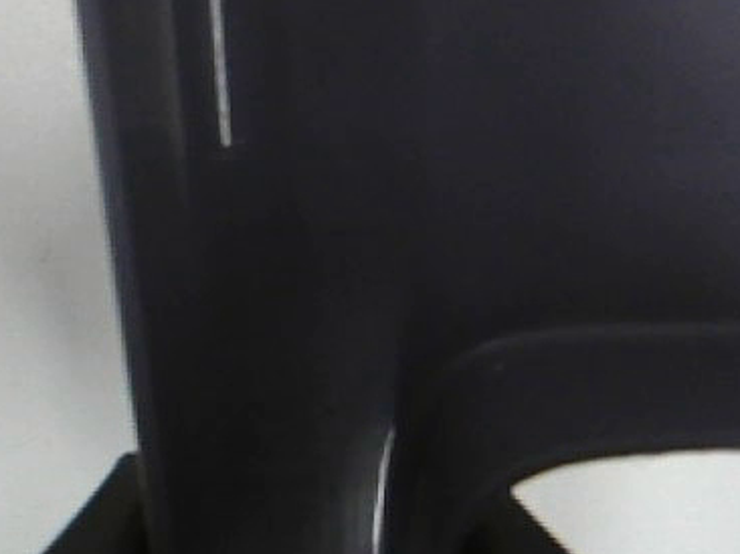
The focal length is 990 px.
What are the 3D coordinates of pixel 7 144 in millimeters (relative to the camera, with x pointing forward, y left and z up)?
(139, 52, 19)

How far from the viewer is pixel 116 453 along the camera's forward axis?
0.161 m

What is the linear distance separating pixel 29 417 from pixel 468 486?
8.0cm

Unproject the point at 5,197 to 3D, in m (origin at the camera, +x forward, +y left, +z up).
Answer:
(0.142, 0.053, 0.012)

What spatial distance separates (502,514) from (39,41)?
87 mm

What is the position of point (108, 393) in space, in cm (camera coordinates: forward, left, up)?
(15.7, 4.2, -1.9)

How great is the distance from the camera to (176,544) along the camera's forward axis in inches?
4.86

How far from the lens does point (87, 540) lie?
0.093 metres

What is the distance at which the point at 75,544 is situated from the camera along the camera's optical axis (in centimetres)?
9.2

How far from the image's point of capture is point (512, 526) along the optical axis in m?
0.099

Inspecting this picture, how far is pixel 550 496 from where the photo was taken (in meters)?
0.172

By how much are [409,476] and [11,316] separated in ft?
0.216

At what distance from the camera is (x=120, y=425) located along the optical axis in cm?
15.9

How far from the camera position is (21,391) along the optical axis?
0.506 ft

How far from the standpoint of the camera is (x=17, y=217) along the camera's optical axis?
14.3 centimetres
